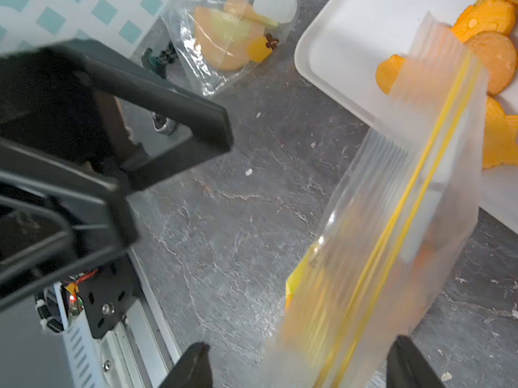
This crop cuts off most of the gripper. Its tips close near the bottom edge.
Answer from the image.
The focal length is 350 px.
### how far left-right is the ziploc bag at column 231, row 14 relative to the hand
64 mm to the left.

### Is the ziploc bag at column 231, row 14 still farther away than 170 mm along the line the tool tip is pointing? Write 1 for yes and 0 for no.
1

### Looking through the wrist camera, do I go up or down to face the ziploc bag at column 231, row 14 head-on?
Up.

